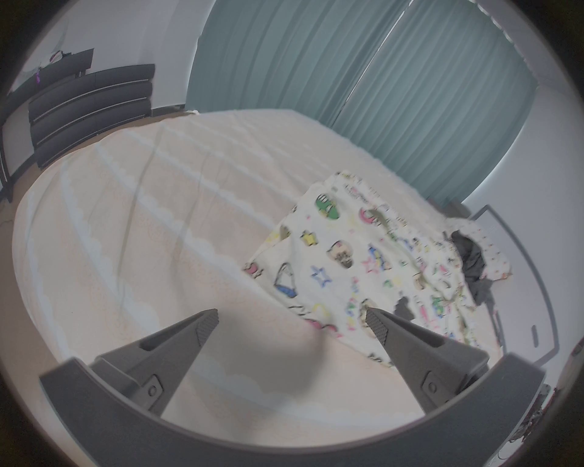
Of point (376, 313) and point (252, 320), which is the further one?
point (252, 320)

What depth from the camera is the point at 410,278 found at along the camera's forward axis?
0.238 metres

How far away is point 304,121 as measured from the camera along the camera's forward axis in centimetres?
83.6

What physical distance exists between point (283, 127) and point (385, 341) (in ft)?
2.188

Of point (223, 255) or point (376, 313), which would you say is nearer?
point (376, 313)

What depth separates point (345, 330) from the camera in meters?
0.132

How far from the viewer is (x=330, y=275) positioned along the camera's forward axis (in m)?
0.174

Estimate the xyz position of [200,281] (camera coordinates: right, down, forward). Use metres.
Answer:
(-0.074, 0.039, 0.115)

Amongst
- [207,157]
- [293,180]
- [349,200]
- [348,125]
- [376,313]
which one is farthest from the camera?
[348,125]

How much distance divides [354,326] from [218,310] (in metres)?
0.130

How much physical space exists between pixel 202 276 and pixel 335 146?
2.425 ft

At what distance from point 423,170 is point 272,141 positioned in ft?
5.299

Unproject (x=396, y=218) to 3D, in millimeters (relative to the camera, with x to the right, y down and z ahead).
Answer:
(300, -43, 397)

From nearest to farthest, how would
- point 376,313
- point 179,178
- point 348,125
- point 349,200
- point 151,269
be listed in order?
point 376,313 < point 151,269 < point 179,178 < point 349,200 < point 348,125

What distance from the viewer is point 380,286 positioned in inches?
7.58

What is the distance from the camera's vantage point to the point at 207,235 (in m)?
0.144

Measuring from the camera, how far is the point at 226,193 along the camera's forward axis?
194 mm

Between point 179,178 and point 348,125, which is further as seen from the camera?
point 348,125

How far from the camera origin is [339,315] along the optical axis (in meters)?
0.141

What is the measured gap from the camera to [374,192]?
428mm

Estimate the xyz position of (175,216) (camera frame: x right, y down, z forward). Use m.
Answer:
(-0.120, -0.018, 0.140)

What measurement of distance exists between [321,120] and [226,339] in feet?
5.204

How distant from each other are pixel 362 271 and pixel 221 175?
9.57 inches
